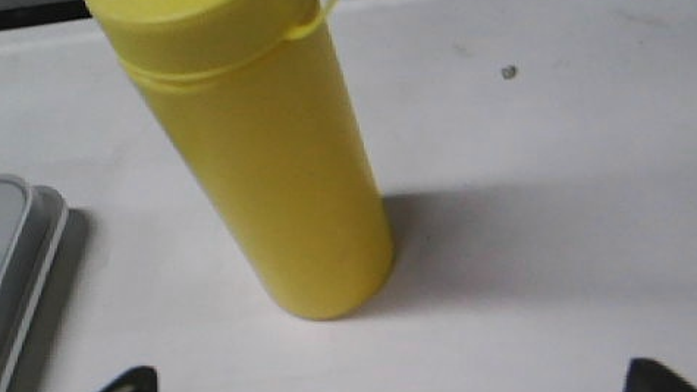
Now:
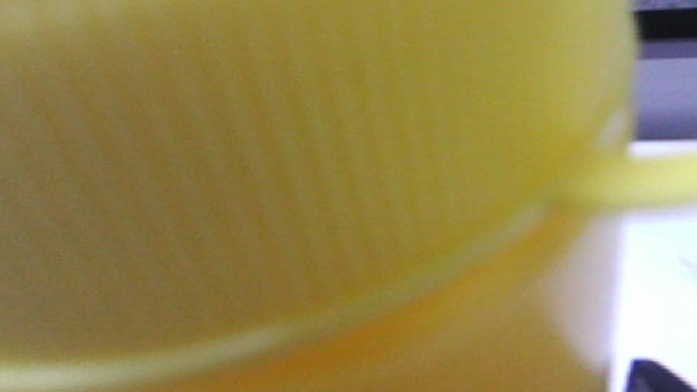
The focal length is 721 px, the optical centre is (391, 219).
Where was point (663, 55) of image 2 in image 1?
out of view
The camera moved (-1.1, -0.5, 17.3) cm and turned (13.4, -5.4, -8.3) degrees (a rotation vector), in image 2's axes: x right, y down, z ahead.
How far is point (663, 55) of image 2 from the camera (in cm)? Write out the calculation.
Match in image 1: out of view, so can't triangulate
Depth: about 28.2 cm
